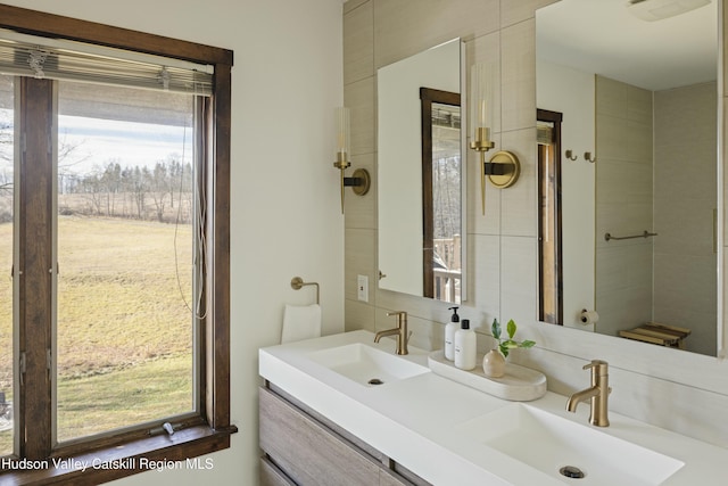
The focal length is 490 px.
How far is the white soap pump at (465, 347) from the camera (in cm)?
152.6
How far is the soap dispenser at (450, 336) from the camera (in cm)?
161.2
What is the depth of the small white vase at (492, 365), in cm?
144.2
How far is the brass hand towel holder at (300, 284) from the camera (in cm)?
215.6
